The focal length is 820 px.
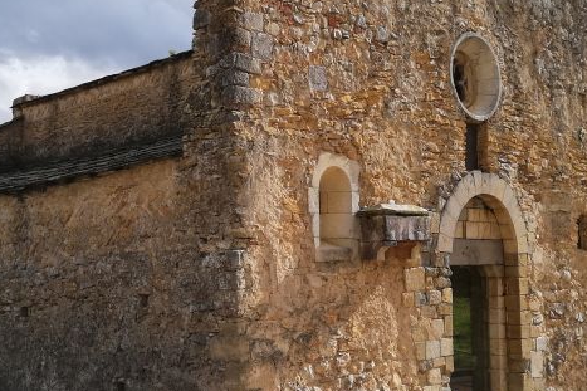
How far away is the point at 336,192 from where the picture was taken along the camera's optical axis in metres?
8.84

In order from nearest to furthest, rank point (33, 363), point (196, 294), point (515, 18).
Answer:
1. point (196, 294)
2. point (33, 363)
3. point (515, 18)

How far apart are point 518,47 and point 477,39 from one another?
3.56 ft

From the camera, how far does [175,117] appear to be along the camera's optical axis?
10.9 meters

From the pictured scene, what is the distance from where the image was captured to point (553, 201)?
12.2 meters

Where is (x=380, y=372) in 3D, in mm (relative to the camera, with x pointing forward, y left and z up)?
(8906, -919, -1894)

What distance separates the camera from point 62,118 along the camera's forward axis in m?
12.9

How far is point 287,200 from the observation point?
808 cm

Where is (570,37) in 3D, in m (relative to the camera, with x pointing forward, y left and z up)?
(12.83, -4.18, 2.41)

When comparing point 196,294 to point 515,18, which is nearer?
point 196,294

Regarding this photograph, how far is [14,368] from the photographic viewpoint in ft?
32.3

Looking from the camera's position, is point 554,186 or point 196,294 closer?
point 196,294

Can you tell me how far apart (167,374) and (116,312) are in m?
1.05

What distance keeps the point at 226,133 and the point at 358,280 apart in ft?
7.55

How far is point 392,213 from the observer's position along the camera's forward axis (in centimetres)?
881

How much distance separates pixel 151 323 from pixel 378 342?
248cm

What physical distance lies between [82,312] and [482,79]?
610 centimetres

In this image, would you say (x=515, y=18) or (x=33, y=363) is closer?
(x=33, y=363)

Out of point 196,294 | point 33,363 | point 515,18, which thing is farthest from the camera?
point 515,18

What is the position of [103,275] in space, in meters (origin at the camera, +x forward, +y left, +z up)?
(8.81, 2.06, -0.87)

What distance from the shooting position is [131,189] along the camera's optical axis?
8599 millimetres

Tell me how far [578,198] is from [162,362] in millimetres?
7481

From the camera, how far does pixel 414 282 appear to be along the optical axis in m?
9.52
